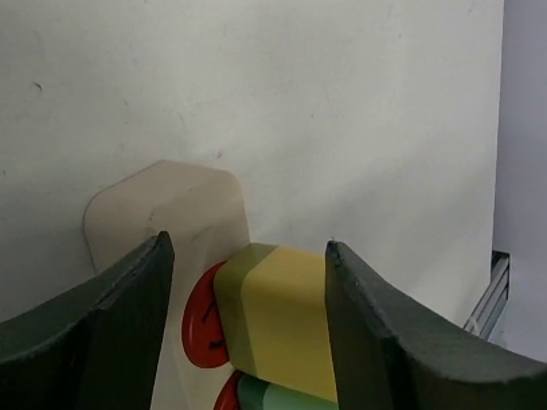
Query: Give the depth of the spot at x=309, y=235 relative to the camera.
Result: 282 millimetres
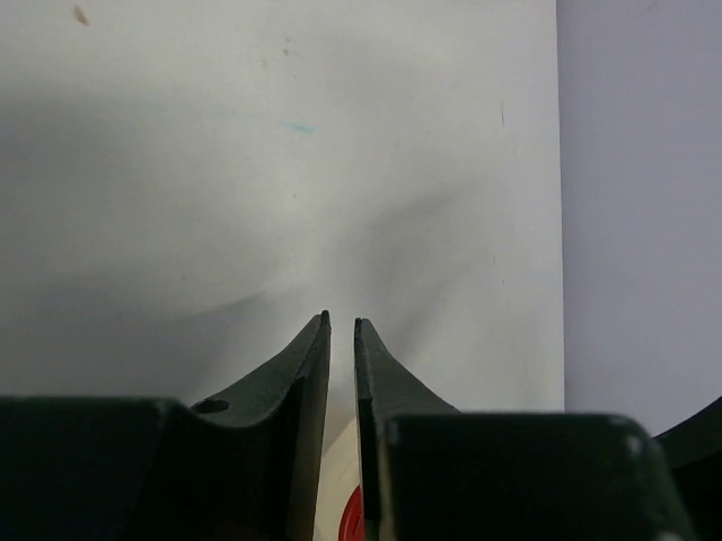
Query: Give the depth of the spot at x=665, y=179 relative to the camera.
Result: 610 millimetres
